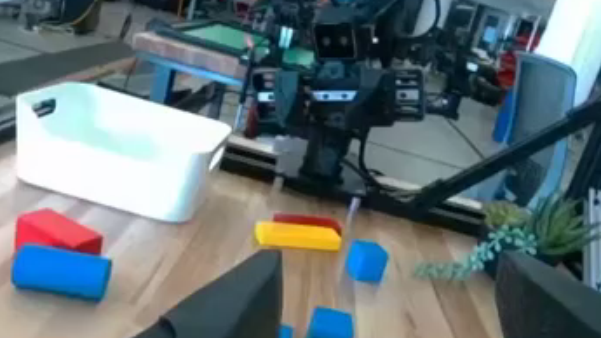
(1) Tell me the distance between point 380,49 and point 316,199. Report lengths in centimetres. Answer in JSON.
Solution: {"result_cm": 22.6}
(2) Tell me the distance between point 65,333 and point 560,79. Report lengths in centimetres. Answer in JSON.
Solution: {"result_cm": 200.5}
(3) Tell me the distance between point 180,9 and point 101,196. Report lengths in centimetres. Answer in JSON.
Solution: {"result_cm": 409.8}
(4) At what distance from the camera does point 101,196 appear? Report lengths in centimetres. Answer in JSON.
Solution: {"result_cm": 58.0}
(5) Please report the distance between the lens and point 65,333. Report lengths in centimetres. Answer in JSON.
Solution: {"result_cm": 38.9}
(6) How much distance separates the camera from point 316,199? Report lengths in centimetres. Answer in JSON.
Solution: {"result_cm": 76.2}
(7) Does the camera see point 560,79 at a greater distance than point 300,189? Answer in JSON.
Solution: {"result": true}
